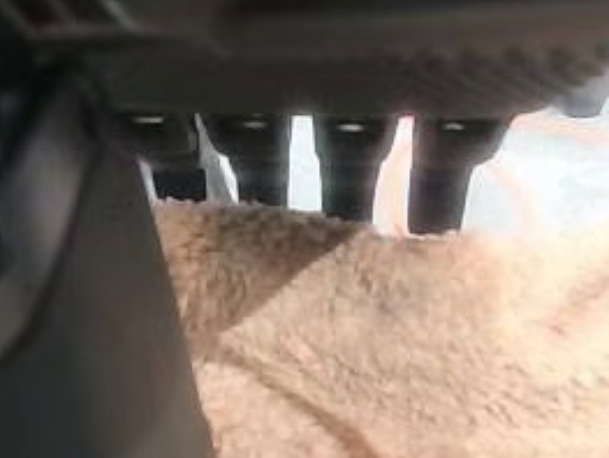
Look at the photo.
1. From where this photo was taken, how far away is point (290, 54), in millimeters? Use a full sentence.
The camera is separated from point (290, 54) by 63 millimeters.
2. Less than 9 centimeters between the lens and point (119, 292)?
Yes.
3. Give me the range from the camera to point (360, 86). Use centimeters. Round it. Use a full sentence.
Measured from the camera, point (360, 86) is 7 centimeters away.
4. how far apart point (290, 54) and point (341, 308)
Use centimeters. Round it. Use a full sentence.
The real-world distance between point (290, 54) and point (341, 308) is approximately 6 centimeters.
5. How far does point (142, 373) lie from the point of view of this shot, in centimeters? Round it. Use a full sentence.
Point (142, 373) is at a depth of 7 centimeters.
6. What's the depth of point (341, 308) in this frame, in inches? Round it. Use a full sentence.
The estimated depth of point (341, 308) from the camera is 5 inches.
